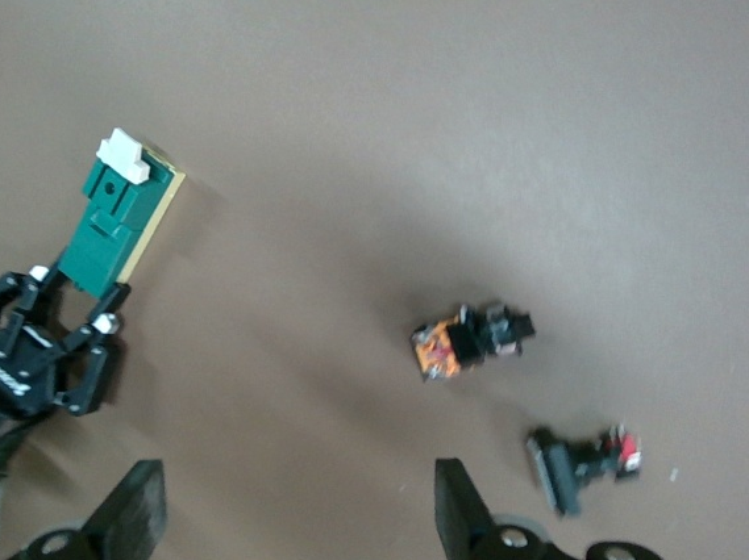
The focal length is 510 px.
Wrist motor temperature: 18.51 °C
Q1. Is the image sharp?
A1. No, it's somewhat blurry.

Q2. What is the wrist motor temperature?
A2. 18.51 °C

Q3. fingers to the spot at [119, 229] how far
Tell me briefly.
A3. Distance from the fingertips to the spot at [119, 229]: 28.8 centimetres.

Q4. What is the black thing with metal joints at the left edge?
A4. It looks like another robot gripper with black fingers.

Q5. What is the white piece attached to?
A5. It is on the end of the green block.

